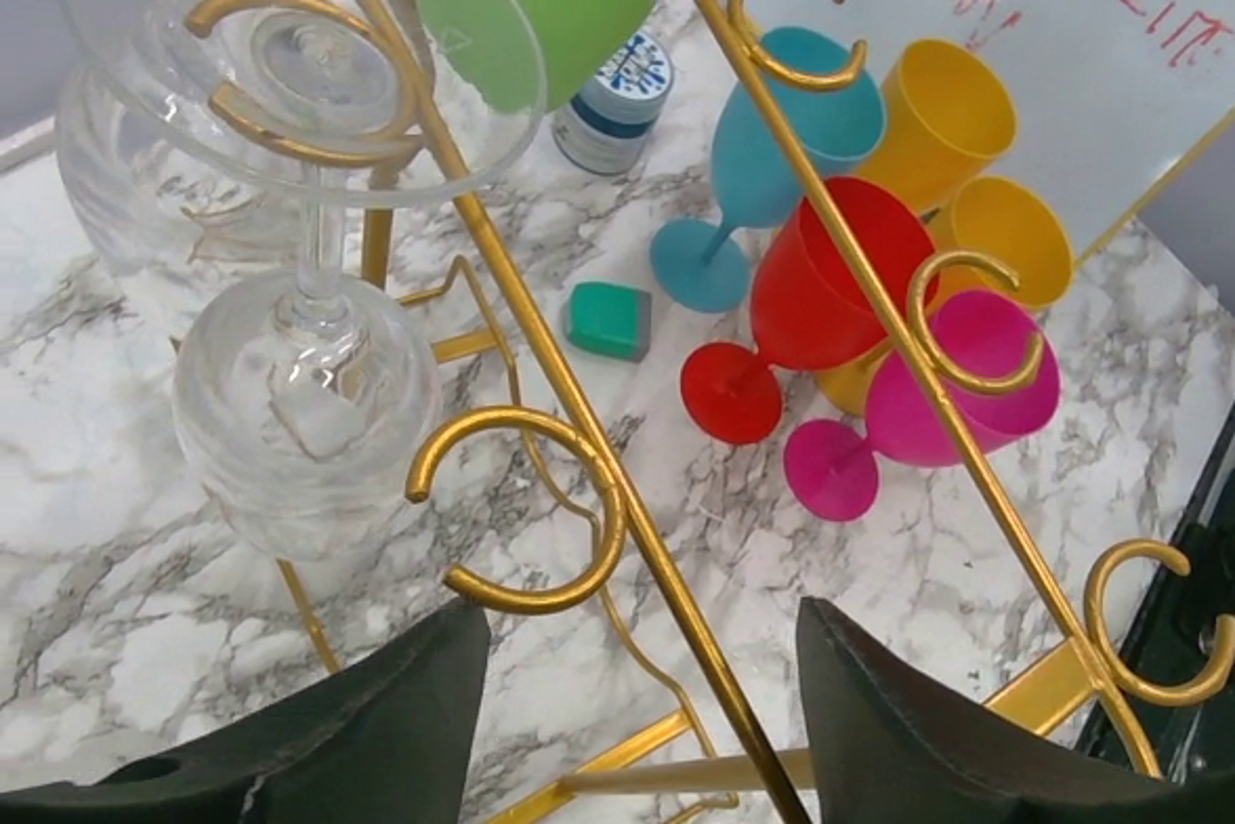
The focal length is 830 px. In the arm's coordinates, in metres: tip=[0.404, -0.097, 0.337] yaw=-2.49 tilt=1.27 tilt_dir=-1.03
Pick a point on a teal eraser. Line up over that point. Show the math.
Teal eraser: at (610, 316)
Where the gripper would land: (458, 765)
Gap right in the image ≈ 0.061 m
Gap up in the image ≈ 0.270 m
Image right, in the arm's axes = (cos(yaw), sin(yaw)) = (cos(-2.49), sin(-2.49)) = (-0.795, -0.606)
Image up, in the arm's axes = (-sin(yaw), cos(yaw)) = (0.606, -0.795)
Move = gap right · image right + gap up · image up = 0.061 · (-0.795, -0.606) + 0.270 · (0.606, -0.795) = (0.115, -0.252) m
Goal = tip + move = (0.404, -0.097) + (0.115, -0.252) = (0.519, -0.349) m
Distance to move = √(0.115² + (-0.252)²) = 0.277 m
Lined up to begin with (within 0.02 m)? 0.277 ≥ 0.02, so no
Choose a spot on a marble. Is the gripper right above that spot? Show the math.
Marble: at (152, 631)
Where the gripper would land: (458, 765)
Gap right in the image ≈ -0.152 m
Gap up in the image ≈ 0.056 m
Image right, in the arm's axes = (cos(yaw), sin(yaw)) = (cos(-2.49), sin(-2.49)) = (-0.795, -0.606)
Image up, in the arm's axes = (-sin(yaw), cos(yaw)) = (0.606, -0.795)
Move = gap right · image right + gap up · image up = -0.152 · (-0.795, -0.606) + 0.056 · (0.606, -0.795) = (0.155, 0.048) m
Goal = tip + move = (0.404, -0.097) + (0.155, 0.048) = (0.559, -0.049) m
Distance to move = √(0.155² + 0.048²) = 0.162 m
Lined up (within 0.02 m)? 0.162 ≥ 0.02, so no
